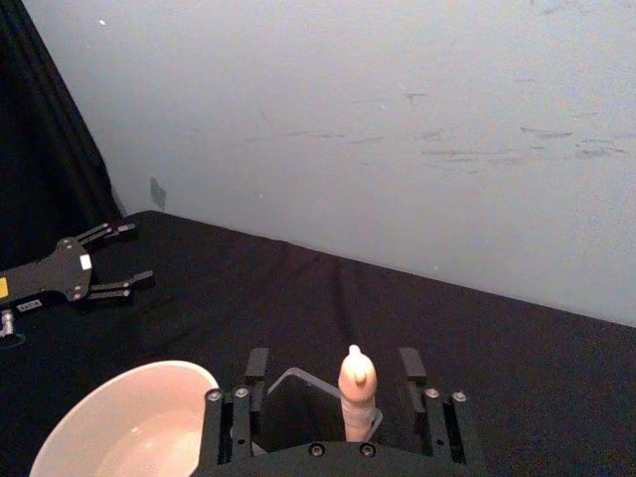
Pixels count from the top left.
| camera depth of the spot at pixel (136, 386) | 12.8 inches |
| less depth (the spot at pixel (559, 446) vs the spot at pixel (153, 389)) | The spot at pixel (559, 446) |
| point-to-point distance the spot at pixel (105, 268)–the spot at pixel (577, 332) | 26.7 inches |
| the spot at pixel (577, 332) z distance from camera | 14.3 inches |
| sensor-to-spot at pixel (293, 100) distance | 19.2 inches |
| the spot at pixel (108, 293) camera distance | 14.4 inches |
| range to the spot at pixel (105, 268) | 26.2 inches |
